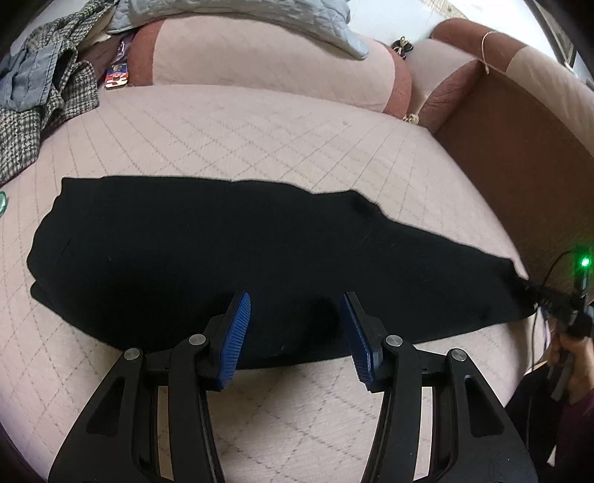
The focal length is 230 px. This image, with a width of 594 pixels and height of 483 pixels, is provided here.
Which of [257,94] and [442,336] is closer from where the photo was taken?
[442,336]

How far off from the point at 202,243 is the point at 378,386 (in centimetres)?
11.6

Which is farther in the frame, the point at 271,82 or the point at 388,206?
the point at 271,82

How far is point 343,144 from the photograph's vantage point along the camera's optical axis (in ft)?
0.964

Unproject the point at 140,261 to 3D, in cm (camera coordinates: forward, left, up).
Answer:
(11.2, 9.1, -1.0)

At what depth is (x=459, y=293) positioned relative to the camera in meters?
0.144

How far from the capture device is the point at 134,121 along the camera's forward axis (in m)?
0.220

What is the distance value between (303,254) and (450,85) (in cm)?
67.2

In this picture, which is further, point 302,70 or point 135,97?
point 302,70

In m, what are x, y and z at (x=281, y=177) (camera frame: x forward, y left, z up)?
(0.218, 0.012, 0.065)

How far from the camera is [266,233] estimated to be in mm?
142

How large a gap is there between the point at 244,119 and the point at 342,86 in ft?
0.974

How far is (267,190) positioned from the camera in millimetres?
161

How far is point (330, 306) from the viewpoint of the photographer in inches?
5.05

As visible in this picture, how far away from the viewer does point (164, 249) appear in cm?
12.0

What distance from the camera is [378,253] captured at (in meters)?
0.150

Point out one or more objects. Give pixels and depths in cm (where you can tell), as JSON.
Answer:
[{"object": "brown armrest", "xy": [520, 155]}, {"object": "pink quilted sofa seat", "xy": [241, 137], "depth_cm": 24.3}, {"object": "grey quilted blanket", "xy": [254, 5]}]

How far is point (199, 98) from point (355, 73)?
347mm
